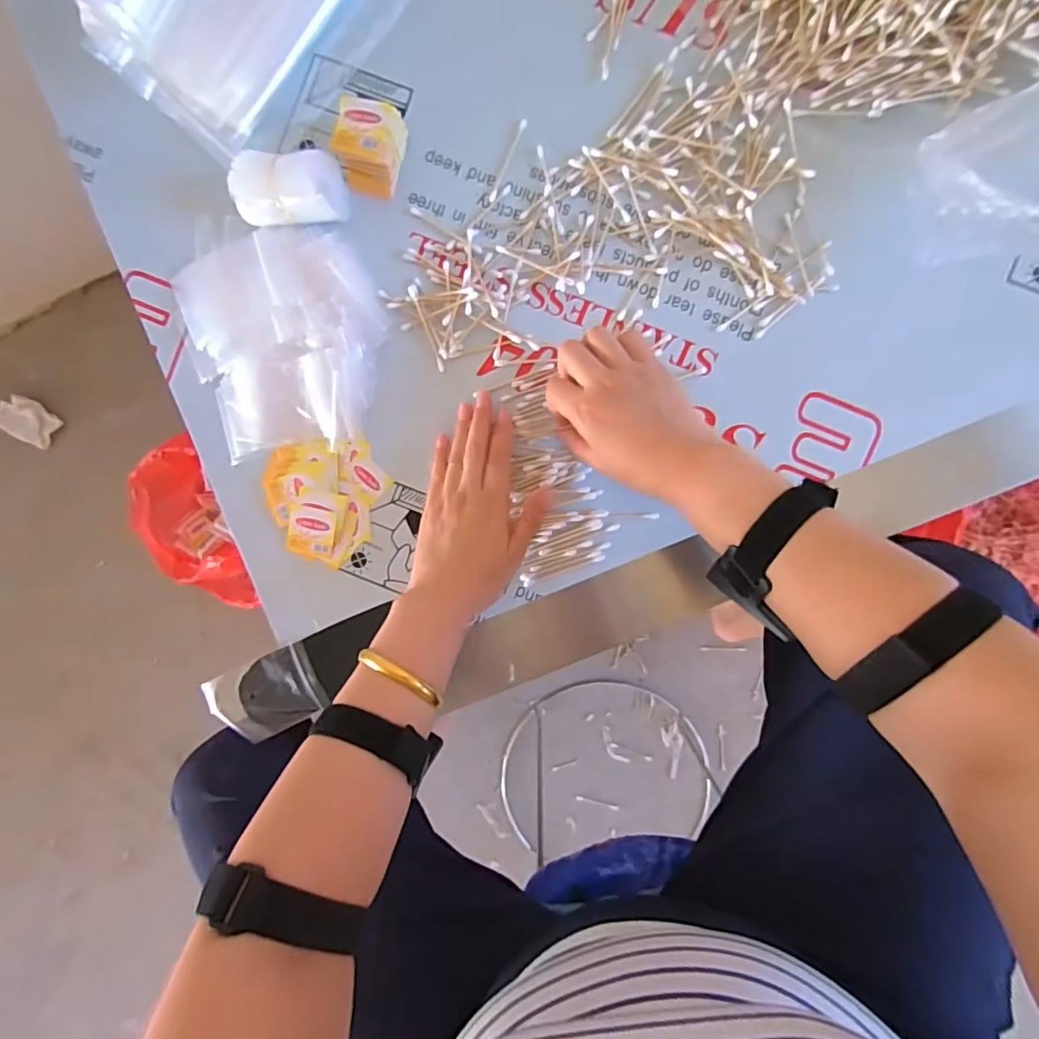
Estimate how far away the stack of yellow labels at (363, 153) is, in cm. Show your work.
Opposite edges: (380, 101), (358, 193)
True size ~ 7.7 cm
Size in the image = sqrt((380 - 358)**2 + (193 - 101)**2) = 95 px
Focal length ~ 540 px
Depth = focal length * true size / size in the image = 540 * 7.7 / 95 = 43.8 cm
